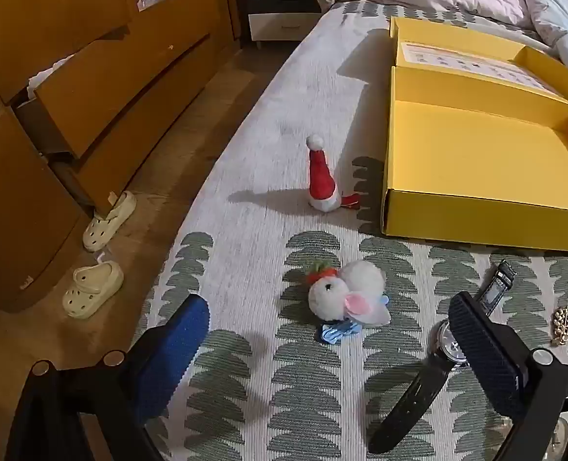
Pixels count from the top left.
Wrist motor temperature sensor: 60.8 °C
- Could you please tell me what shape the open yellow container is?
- The open yellow container is rectangular.
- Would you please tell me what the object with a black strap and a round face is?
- It is a wristwatch.
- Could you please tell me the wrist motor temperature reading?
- The wrist motor temperature reads 60.8 °C.
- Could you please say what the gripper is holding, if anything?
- The gripper isn't holding anything.
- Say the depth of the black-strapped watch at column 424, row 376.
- 154 mm
